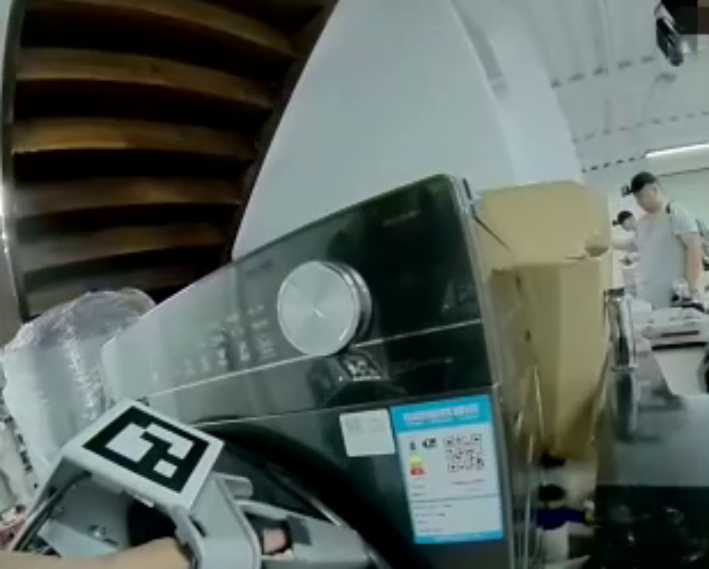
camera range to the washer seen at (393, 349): 22.8 cm
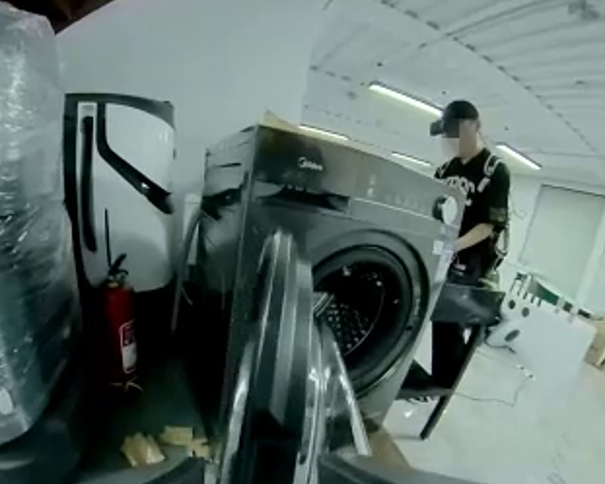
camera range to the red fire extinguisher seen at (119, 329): 75.7 cm
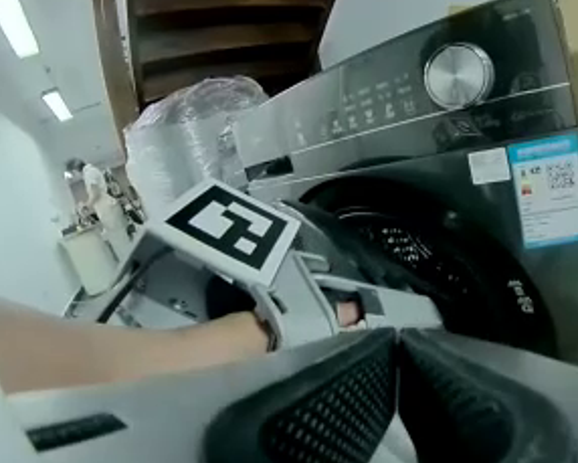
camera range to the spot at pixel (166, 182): 109.4 cm
